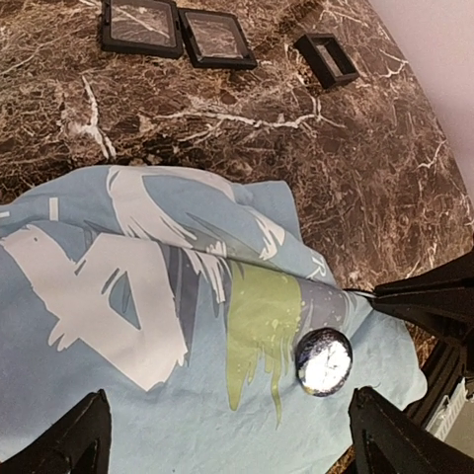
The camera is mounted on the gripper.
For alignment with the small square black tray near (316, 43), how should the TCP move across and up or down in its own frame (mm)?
123 mm right, 158 mm up

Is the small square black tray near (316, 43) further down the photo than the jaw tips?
no

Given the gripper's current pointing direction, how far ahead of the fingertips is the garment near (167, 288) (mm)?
approximately 74 mm

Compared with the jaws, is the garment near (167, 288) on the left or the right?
left

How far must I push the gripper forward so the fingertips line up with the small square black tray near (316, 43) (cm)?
approximately 37.1 cm

